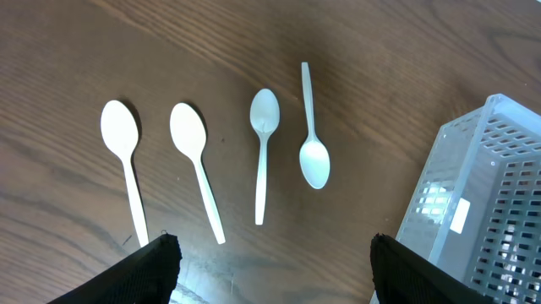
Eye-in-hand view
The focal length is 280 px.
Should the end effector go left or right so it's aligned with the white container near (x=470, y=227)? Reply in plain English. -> The lateral correction needed for the white container near (x=470, y=227) is to the right.
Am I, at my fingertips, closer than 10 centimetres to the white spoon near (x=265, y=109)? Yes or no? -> No.
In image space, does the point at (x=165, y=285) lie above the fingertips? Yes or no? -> No.
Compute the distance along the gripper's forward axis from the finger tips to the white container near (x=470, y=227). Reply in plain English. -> In the gripper's forward direction, the gap from the tips to the white container near (x=470, y=227) measures 21 centimetres.
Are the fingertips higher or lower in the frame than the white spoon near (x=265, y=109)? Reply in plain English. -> The fingertips are lower in the frame.
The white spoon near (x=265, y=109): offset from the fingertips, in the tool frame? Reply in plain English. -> Using the gripper's own axes, the move from the fingertips to the white spoon near (x=265, y=109) is 1 centimetre to the left, 3 centimetres down and 26 centimetres forward.
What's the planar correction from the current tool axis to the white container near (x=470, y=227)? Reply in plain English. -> To line the gripper up with the white container near (x=470, y=227) in its own frame, it should move 26 centimetres to the right and 18 centimetres down.
